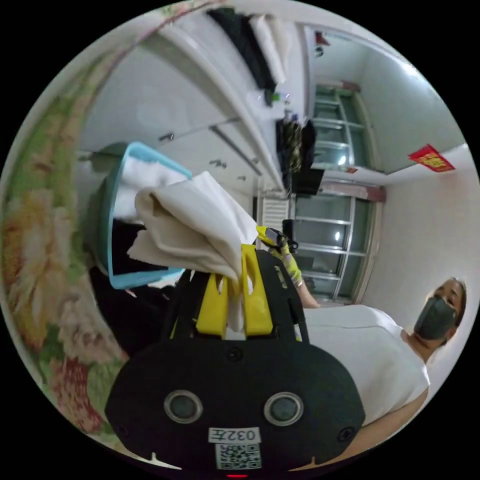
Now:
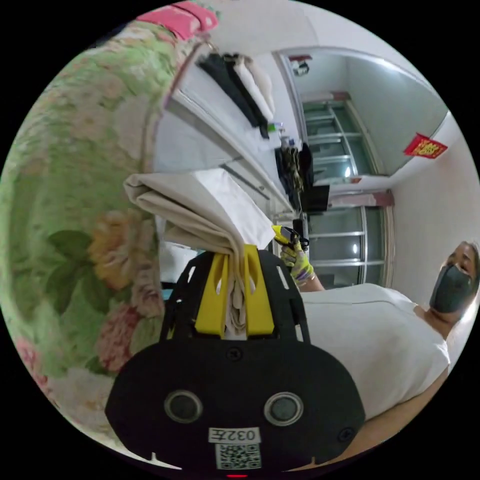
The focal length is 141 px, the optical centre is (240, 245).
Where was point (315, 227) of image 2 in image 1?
[301, 209]
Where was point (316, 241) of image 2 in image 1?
[299, 223]
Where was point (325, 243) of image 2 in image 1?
[309, 227]
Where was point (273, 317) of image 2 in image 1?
on the gripper
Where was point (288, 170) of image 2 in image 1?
[288, 145]
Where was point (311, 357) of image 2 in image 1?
on the gripper
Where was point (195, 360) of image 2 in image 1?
on the gripper
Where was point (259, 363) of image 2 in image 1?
on the gripper
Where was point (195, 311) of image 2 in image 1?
on the gripper
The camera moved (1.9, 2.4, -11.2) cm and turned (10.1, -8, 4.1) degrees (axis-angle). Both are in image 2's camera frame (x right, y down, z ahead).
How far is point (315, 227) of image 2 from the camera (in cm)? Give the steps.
In image 1: (301, 209)
Lens distortion: too large to triangulate
Depth by eye ≈ 252.3 cm
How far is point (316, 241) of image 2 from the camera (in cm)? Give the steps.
In image 1: (299, 223)
Lens distortion: too large to triangulate
Depth by eye ≈ 251.1 cm
